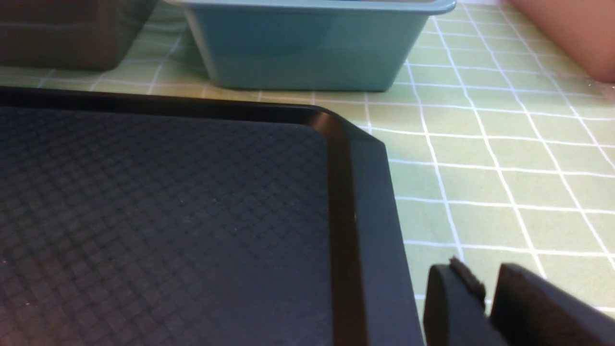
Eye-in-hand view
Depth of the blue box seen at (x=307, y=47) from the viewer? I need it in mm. Around 350 millimetres
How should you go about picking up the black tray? Grip it firmly by its raised rim and keep it level as you lift.
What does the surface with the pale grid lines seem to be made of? Small light green tiles
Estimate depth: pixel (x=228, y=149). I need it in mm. Around 328 millimetres
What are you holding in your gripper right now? Nothing
